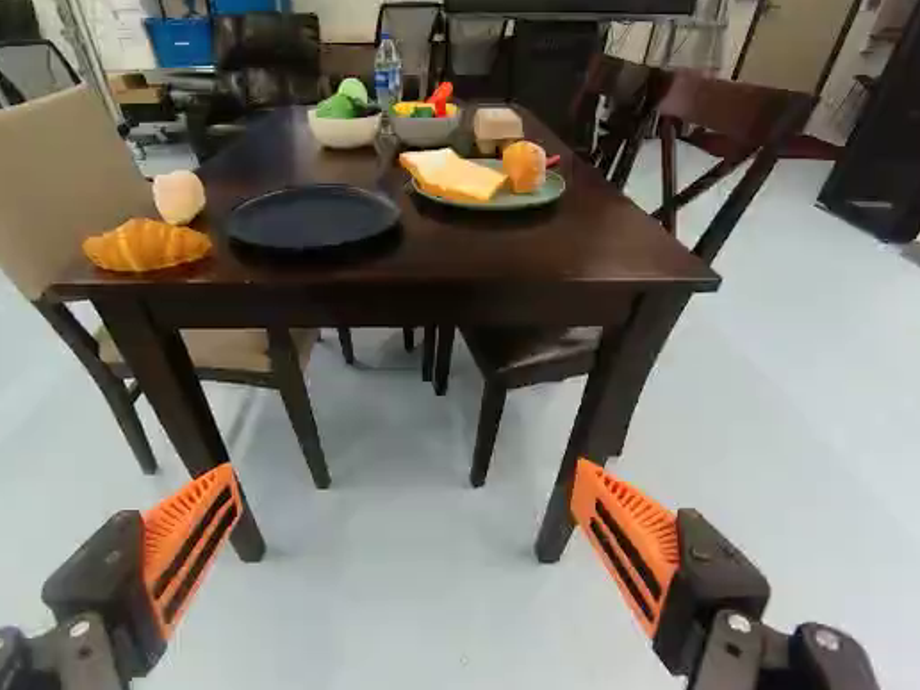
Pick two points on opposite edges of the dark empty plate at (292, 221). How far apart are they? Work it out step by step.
Physical span ≈ 24.8 cm
Edge pixels: (225, 221), (400, 221)
Span in pixels = 400 − 225 = 175 px
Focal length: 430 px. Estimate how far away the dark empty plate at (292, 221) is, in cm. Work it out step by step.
Distance = focal length × physical span ÷ span in pixels = 430 × 24.8 ÷ 175 = 60.9 cm
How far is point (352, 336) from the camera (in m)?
1.665
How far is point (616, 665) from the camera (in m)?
0.851
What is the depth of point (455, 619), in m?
0.913
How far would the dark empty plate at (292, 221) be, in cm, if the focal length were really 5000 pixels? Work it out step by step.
Distance = focal length × physical span ÷ span in pixels = 5000 × 24.8 ÷ 175 = 708.6 cm
